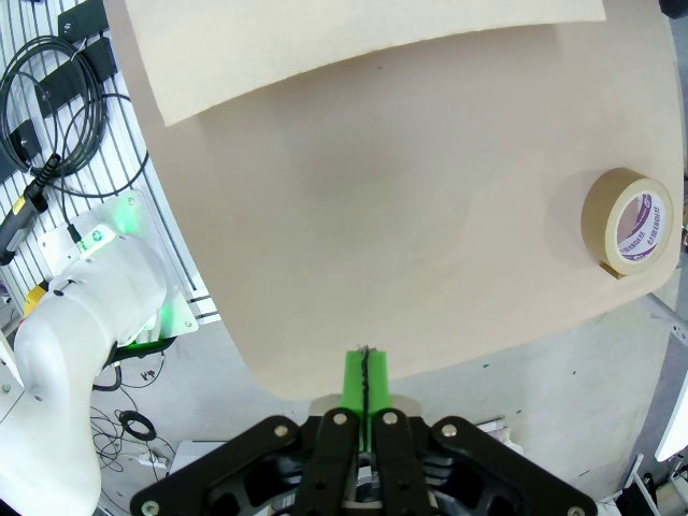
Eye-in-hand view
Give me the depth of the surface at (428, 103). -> Roughly 32.3 centimeters.
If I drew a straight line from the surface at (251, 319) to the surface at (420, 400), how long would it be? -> Roughly 139.2 centimeters.
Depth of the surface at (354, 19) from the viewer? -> Roughly 20.2 centimeters.
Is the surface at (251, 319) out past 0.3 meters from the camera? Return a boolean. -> True
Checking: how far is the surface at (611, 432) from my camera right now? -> Roughly 187.6 centimeters.
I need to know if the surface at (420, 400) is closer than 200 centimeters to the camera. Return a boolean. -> True
